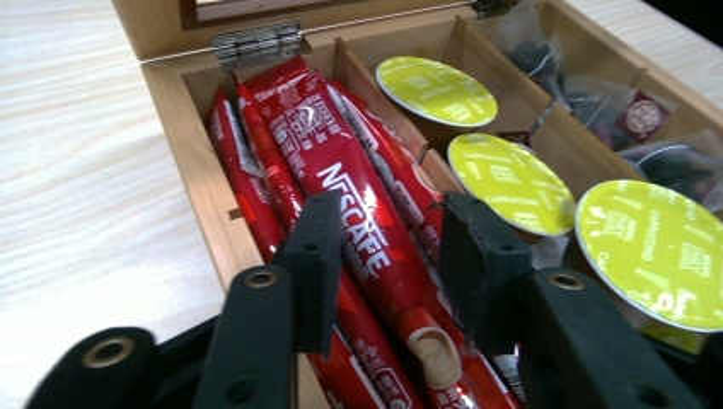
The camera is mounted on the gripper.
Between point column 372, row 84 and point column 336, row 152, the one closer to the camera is point column 336, row 152.
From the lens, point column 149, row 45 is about 0.132 metres away.
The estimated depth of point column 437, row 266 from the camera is 0.104 metres.
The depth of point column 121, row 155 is 0.204 metres.
